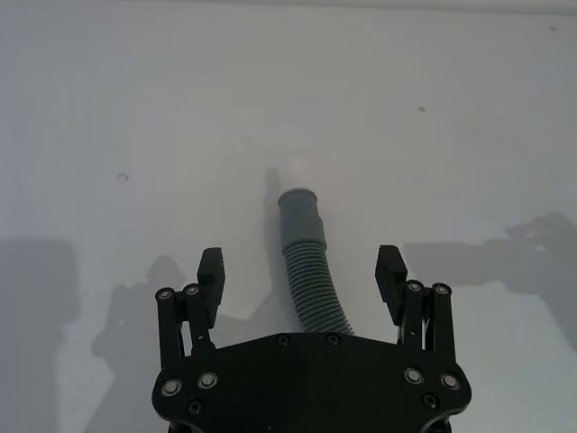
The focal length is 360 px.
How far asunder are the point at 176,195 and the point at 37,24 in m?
0.244

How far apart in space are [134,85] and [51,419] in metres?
0.253

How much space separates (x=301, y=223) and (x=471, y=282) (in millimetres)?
118

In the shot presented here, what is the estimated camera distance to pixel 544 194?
0.271 m

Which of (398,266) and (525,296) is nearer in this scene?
(398,266)

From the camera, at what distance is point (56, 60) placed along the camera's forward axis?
0.313 m

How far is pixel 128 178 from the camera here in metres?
0.255

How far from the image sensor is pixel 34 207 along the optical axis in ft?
0.771

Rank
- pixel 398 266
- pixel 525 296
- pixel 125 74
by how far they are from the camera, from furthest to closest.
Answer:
pixel 125 74, pixel 525 296, pixel 398 266

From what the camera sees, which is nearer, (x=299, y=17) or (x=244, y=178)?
(x=244, y=178)

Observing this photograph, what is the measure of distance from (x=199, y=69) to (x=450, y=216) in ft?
0.812

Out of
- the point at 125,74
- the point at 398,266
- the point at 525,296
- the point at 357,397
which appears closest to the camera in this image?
the point at 357,397

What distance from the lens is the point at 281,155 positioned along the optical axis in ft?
0.896

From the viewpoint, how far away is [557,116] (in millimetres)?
327

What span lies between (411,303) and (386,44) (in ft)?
1.016

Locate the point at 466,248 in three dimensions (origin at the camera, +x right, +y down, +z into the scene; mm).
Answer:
(122, 21, 241)

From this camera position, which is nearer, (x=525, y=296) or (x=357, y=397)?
(x=357, y=397)

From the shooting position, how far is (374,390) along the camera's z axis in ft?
0.350

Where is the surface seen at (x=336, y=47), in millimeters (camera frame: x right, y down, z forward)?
(49, -171, 353)

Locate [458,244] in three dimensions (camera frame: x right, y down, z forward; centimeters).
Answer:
(11.7, 1.8, 24.2)

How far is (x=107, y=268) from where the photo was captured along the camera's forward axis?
219 millimetres

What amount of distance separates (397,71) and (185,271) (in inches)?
10.65

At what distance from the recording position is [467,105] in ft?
1.058
